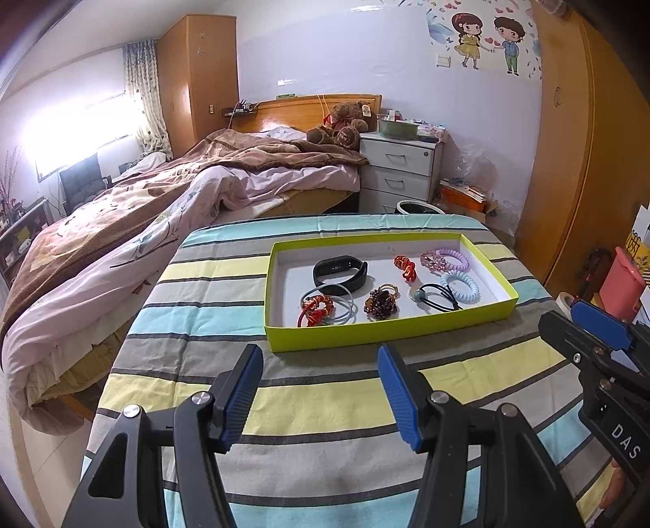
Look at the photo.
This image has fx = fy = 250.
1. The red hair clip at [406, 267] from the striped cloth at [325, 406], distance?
7.4 in
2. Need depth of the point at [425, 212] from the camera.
45.1 in
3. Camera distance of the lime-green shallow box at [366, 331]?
8.5 in
